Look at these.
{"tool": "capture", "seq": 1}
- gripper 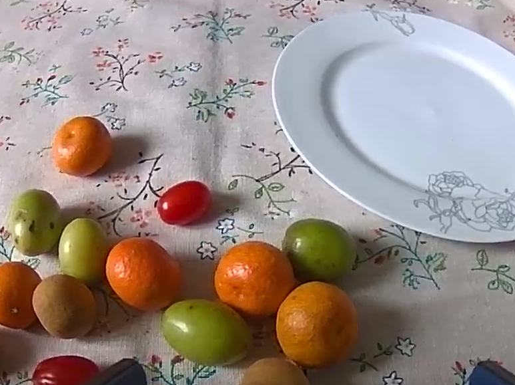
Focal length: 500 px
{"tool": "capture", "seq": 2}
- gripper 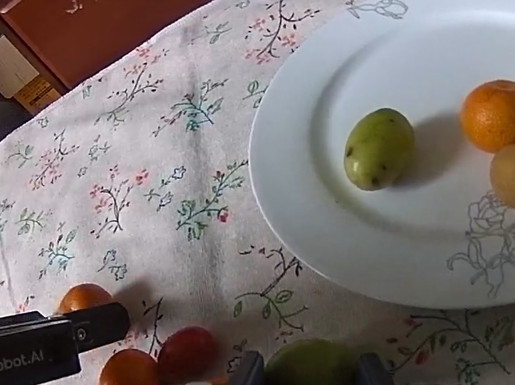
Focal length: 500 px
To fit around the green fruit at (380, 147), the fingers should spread 29 millimetres.
